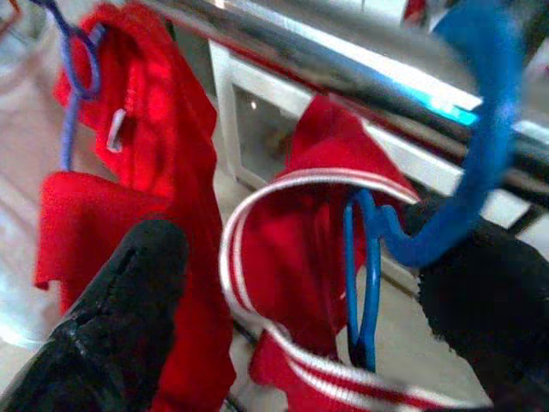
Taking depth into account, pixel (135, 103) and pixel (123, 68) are 30 mm apart.
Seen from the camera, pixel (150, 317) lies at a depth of 72 mm.
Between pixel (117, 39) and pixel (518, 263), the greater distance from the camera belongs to pixel (117, 39).
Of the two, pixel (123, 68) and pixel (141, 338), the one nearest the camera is pixel (141, 338).
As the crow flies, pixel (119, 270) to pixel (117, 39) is 246 mm.
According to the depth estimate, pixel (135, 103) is 265 mm from the camera.
